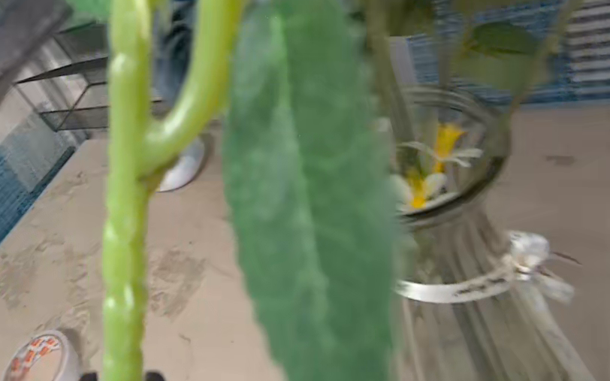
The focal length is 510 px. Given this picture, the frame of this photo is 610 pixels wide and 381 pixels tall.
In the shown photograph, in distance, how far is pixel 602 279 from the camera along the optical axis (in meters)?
0.47

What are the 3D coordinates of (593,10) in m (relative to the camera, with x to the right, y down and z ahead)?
(0.253, -0.161, 0.565)

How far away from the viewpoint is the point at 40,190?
2.894ft

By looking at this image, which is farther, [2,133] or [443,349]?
[2,133]

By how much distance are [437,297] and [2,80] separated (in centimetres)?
25.7

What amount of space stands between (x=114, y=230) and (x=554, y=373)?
1.294 feet

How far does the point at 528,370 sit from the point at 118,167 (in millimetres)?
371

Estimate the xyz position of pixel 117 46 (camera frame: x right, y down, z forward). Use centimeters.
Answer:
(-2.2, -1.6, 5.7)

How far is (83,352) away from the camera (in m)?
0.55

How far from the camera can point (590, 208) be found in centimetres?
51.2

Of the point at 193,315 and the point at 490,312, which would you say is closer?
the point at 490,312

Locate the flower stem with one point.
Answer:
(125, 222)

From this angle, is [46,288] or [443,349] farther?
[46,288]

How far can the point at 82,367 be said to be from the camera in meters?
0.54

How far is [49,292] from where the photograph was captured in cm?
63.6

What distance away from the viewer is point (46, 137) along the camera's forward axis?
0.88 meters

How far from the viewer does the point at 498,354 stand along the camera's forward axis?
1.203 feet

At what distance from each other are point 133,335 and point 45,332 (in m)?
0.57
